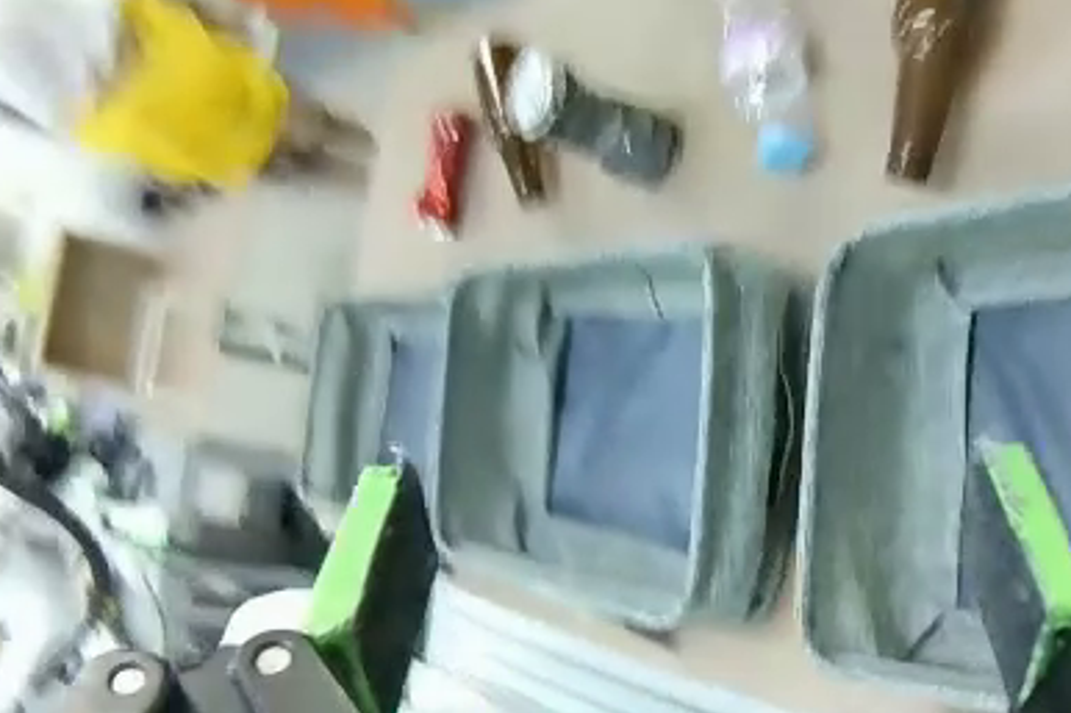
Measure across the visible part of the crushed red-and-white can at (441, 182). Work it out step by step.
Physical span ≈ 11.9 cm
Edge pixels: (434, 227), (453, 112)
Span in pixels = √((453 − 434)² + (227 − 112)²) = 117 px
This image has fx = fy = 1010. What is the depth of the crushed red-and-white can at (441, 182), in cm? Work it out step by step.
Distance = focal length × physical span ÷ span in pixels = 1010 × 11.9 ÷ 117 = 102.7 cm
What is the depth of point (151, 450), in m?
2.338
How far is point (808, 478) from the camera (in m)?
0.480
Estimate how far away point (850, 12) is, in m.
0.665
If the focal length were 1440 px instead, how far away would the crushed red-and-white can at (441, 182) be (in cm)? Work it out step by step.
Distance = focal length × physical span ÷ span in pixels = 1440 × 11.9 ÷ 117 = 146.5 cm
